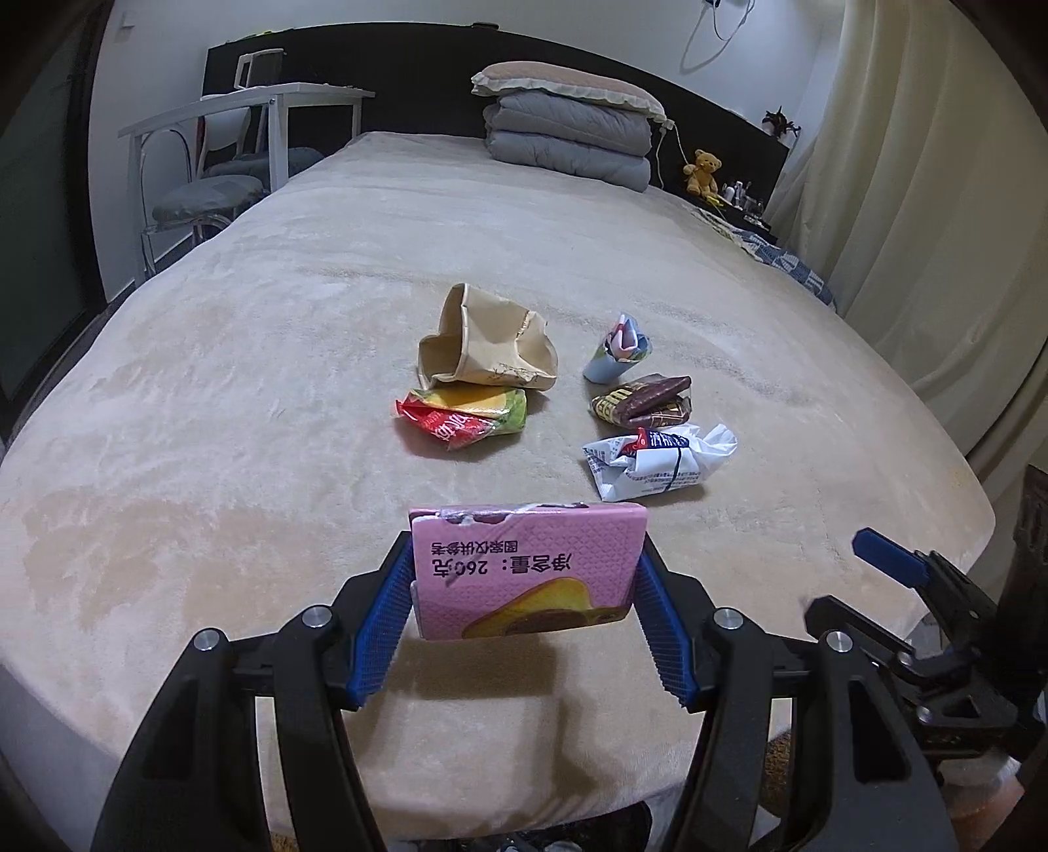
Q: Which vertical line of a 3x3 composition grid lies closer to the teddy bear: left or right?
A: Right.
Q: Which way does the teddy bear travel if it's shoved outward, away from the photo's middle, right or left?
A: Right.
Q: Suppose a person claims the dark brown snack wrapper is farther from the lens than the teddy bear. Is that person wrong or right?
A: Wrong.
